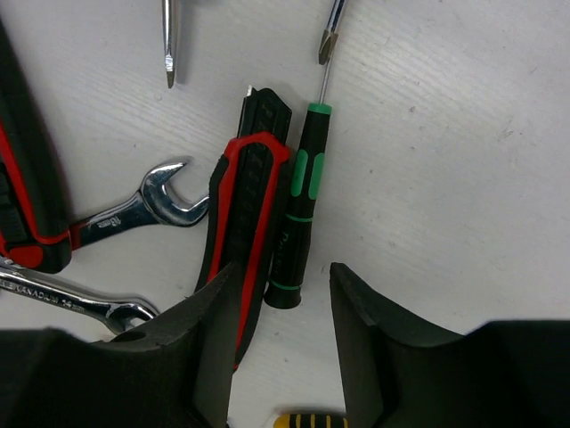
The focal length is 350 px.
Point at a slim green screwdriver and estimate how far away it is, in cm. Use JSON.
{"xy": [299, 209], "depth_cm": 15.7}
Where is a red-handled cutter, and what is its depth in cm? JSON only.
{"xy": [249, 205], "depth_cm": 15.6}
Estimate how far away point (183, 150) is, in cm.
16.0
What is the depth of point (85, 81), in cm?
15.0
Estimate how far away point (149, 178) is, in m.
0.163
